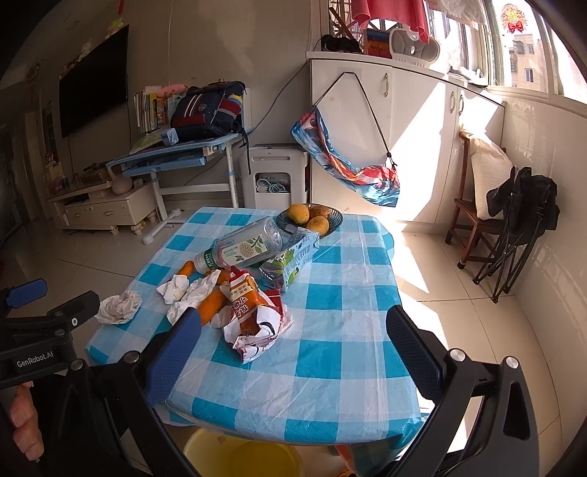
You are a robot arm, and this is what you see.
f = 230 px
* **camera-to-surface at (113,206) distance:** 118.4 centimetres.
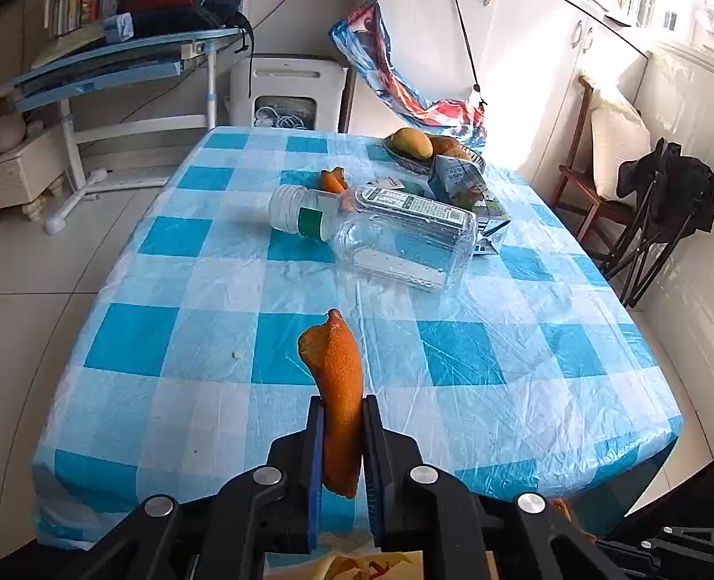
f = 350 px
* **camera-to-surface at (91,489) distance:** 12.1 centimetres.
